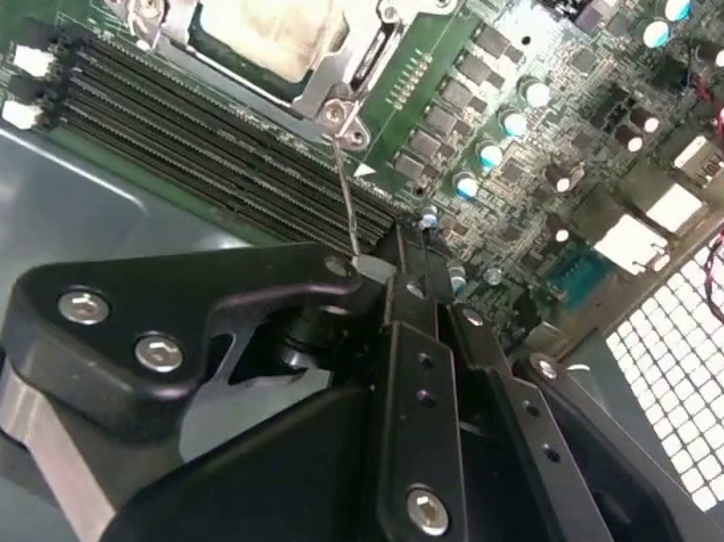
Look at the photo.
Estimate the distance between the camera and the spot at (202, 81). 191 mm
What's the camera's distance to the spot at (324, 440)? 75 mm
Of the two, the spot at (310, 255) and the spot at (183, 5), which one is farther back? the spot at (183, 5)
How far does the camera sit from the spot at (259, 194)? 213 mm
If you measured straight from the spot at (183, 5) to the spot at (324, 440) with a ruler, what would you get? 157 mm
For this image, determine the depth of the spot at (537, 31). 179 mm
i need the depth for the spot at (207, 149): 203 mm
